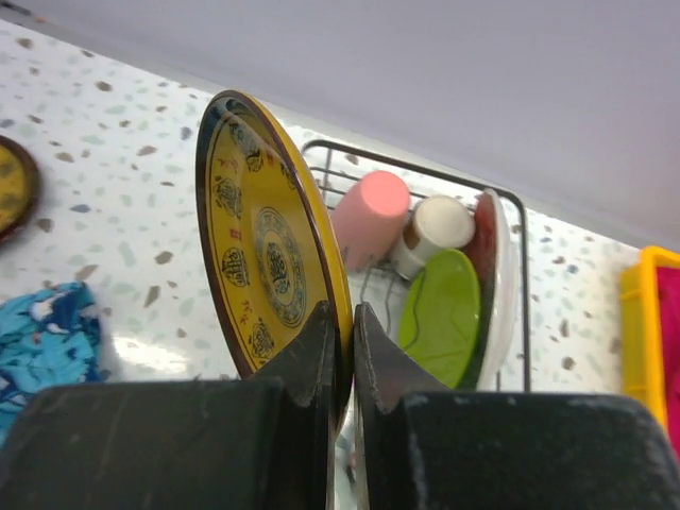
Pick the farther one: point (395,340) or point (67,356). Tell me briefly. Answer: Probably point (395,340).
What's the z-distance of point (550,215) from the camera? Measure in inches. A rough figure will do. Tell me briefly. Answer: Maybe 24 inches.
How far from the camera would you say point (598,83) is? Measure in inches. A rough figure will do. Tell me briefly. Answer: Depth: 18 inches.
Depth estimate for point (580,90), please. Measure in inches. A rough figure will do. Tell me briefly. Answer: Roughly 18 inches.
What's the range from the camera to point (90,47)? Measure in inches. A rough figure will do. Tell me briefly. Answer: 22 inches.
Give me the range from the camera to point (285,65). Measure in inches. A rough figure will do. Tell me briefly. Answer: 21 inches, roughly.
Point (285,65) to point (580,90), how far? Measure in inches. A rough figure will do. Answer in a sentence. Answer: They're about 14 inches apart.
